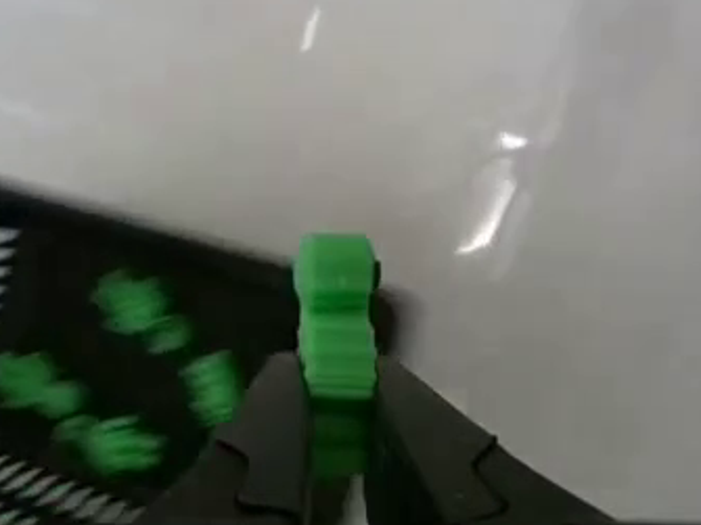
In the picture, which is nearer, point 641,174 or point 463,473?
point 463,473

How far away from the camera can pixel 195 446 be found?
0.229 m

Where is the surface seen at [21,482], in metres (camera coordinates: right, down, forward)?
(-0.114, 0.076, 0.222)

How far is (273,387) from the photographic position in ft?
0.297

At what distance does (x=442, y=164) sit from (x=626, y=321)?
0.078m

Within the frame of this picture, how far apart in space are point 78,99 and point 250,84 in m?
0.065

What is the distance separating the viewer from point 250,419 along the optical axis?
0.080 m

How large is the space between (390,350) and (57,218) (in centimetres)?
12.1

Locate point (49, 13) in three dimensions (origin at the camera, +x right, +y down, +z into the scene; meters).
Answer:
(-0.111, -0.092, 0.239)

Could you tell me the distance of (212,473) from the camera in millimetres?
67

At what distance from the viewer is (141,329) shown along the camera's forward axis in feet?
0.755

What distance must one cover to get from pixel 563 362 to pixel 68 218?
170mm

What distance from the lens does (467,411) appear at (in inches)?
9.24

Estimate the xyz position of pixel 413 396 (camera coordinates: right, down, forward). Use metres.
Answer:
(0.008, 0.018, 0.090)

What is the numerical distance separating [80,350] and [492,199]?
15.2 cm

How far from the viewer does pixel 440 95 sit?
0.761 feet

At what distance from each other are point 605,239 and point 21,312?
0.203 metres

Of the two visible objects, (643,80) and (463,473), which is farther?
(643,80)

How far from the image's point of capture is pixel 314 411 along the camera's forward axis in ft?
0.275

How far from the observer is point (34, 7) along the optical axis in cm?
23.9
